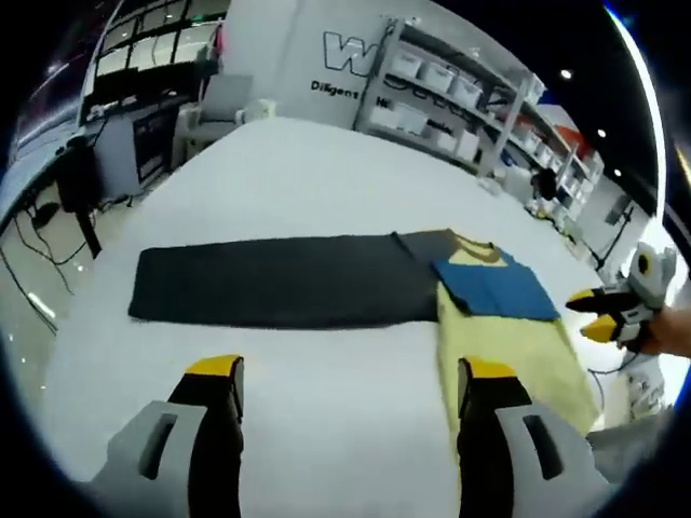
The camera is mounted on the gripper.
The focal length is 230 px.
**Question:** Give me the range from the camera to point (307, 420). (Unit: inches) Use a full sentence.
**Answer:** Seen from the camera, point (307, 420) lies at a depth of 5.0 inches.

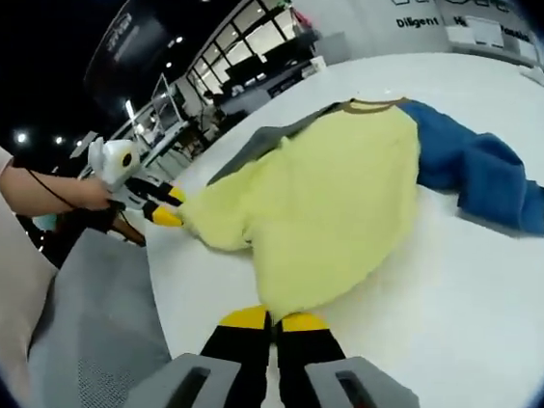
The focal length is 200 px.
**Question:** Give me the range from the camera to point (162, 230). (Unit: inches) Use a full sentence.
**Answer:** Seen from the camera, point (162, 230) lies at a depth of 16.2 inches.

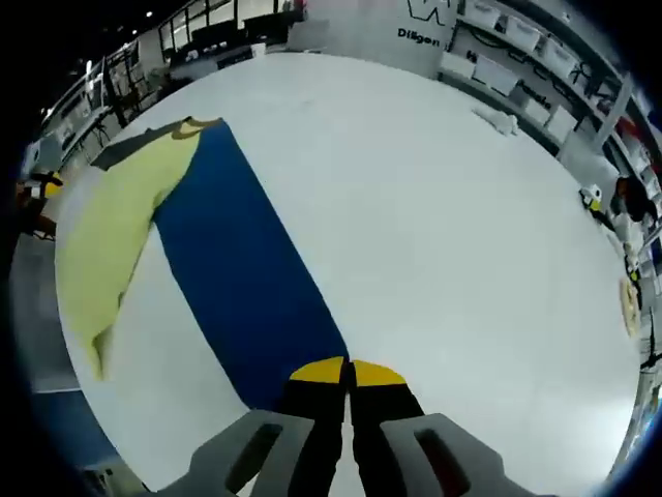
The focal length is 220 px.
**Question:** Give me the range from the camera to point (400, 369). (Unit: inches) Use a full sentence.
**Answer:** Seen from the camera, point (400, 369) lies at a depth of 6.0 inches.

